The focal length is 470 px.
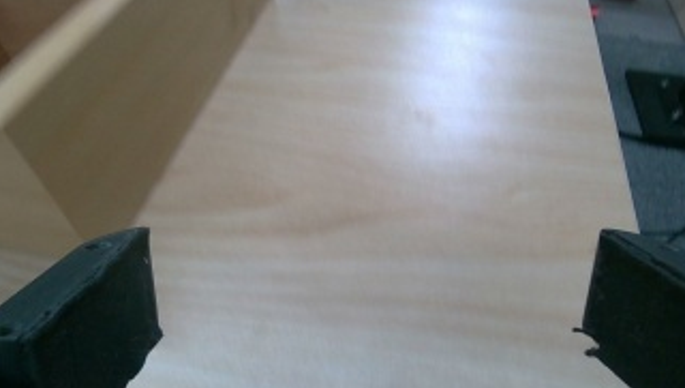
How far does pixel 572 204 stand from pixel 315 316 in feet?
0.41

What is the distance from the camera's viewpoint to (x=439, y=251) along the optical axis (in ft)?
0.62

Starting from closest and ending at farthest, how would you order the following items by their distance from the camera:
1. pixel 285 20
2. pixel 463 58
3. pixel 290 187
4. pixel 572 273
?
pixel 572 273 → pixel 290 187 → pixel 463 58 → pixel 285 20

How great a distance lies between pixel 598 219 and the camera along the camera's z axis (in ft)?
0.66

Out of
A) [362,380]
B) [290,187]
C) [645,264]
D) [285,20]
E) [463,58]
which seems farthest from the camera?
[285,20]

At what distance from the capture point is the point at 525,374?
15.7 centimetres

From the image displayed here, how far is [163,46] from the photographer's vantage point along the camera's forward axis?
0.20 meters

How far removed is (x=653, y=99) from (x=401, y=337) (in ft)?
4.71

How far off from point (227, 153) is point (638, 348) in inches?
7.23

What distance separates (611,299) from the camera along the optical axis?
83mm

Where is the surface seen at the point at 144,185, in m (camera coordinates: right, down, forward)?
(-0.086, -0.004, 0.199)

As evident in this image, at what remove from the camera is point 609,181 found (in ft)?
0.71

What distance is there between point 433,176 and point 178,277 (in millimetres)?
119

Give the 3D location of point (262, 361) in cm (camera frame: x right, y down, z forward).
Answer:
(-2.8, 5.8, 15.7)

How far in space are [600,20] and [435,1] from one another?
157.6 centimetres

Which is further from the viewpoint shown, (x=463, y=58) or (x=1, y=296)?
(x=463, y=58)

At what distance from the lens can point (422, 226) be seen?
19.6 cm

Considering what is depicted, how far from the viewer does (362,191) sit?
208mm

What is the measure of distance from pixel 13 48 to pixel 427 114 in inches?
7.84

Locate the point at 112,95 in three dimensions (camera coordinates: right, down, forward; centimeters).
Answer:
(-8.4, -3.6, 16.8)

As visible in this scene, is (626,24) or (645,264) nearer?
(645,264)

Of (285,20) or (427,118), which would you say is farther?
(285,20)

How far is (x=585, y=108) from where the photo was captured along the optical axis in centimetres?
24.8
